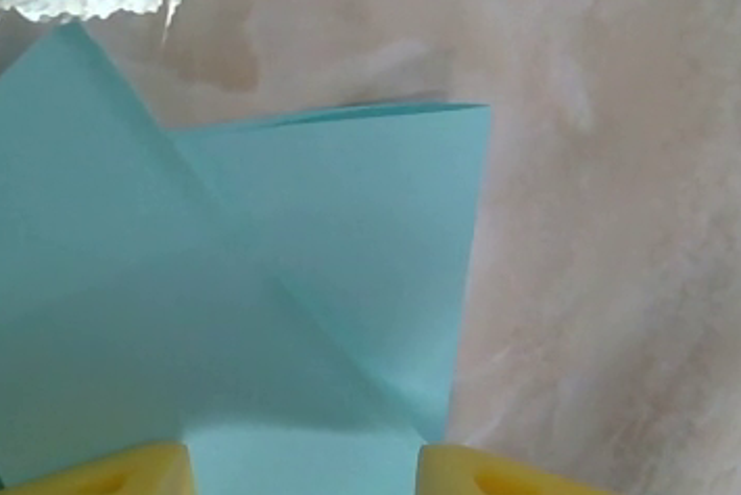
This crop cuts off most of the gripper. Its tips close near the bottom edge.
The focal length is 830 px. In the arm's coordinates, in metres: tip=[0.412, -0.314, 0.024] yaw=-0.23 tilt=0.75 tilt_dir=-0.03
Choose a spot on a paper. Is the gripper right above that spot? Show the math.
Paper: at (94, 310)
Spot straight below the gripper: (276, 463)
Offset right in the picture: about -0.020 m
Offset up in the picture: about 0.026 m
Picture right, in the arm's axes = (cos(yaw), sin(yaw)) = (cos(-0.23), sin(-0.23)) = (0.974, -0.228)
Picture up, in the arm's axes = (-sin(yaw), cos(yaw)) = (0.228, 0.974)
Move = offset right * picture right + offset up * picture up = -0.020 * (0.974, -0.228) + 0.026 * (0.228, 0.974) = (-0.014, 0.030) m
New position = tip + move = (0.412, -0.314) + (-0.014, 0.030) = (0.398, -0.284) m
Length of the move = sqrt((-0.014)^2 + 0.030^2) = 0.033 m
Lined up (within 0.02 m)? 0.033 >= 0.02, so no
